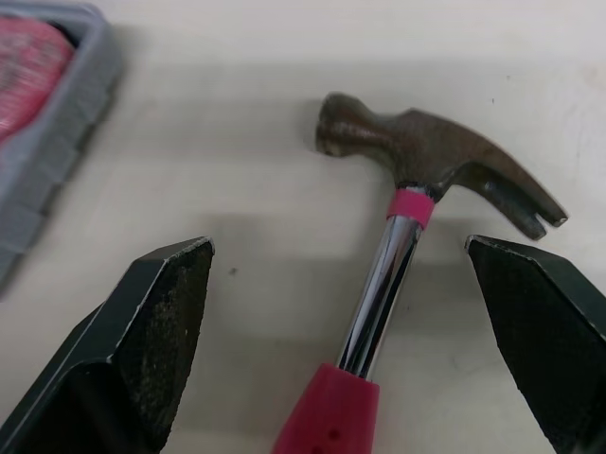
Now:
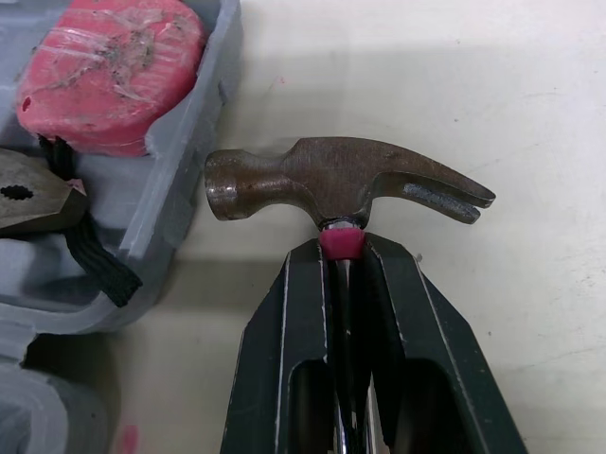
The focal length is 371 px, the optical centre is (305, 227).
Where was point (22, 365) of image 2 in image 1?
out of view
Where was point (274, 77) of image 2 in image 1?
[135, 99]
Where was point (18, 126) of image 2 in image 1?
out of view
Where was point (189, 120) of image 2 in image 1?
[35, 140]
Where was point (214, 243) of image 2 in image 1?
[55, 250]
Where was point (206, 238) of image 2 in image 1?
[49, 246]
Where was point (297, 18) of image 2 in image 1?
[167, 44]
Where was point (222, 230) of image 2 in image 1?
[64, 238]
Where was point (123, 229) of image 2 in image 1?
out of view
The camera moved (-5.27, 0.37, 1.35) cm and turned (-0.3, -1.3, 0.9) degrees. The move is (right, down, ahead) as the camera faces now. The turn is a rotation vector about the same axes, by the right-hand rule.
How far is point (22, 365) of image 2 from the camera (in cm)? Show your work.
Same point in image 1: out of view, so can't triangulate
Depth ~ 8.5 cm
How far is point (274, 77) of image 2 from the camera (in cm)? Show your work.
Same point in image 1: (135, 99)
Lens distortion: small
With the camera's turn undone = (135, 99) rotated by (0.3, 1.3, -0.9) degrees = (143, 101)
Disparity in x = 143 - 274 = -131 px
Pixels from centre = 143 - 305 = -162 px
Depth = (focal length * move right - pixels from centre * move ahead) / disparity = (371 * (-5.27) - (-162) * 1.35) / (-131) = (-1955.17 - (-218.7)) / (-131) = -1736.47 / (-131) = 13.3 cm
